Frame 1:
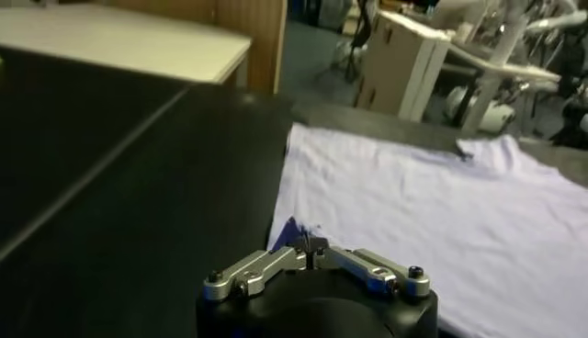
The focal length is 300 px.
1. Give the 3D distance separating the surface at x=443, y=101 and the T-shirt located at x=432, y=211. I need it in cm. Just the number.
342.4
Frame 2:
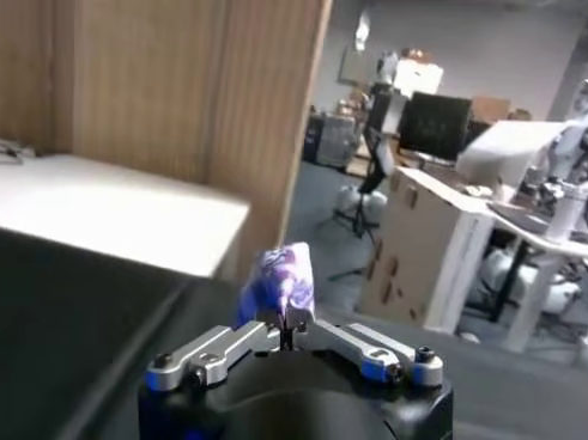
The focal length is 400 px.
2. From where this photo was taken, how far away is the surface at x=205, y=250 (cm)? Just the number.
82.7
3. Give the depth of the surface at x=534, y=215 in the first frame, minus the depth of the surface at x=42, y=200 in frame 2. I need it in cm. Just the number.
-43.4
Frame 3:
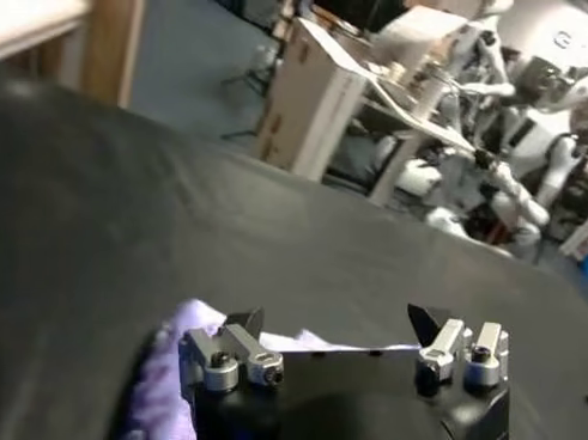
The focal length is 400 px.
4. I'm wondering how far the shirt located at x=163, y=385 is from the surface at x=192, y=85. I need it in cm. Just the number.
301.2
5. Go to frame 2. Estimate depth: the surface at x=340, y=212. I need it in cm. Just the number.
405.8
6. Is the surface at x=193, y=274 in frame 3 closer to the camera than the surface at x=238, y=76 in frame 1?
yes
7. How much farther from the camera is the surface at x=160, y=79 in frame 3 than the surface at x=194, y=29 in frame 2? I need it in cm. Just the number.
153.2
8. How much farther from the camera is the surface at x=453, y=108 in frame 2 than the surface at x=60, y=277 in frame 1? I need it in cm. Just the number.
188.0
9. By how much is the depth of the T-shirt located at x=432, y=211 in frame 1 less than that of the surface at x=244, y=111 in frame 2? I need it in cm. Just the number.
84.5
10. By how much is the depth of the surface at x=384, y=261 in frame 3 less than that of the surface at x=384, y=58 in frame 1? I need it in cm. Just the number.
92.7
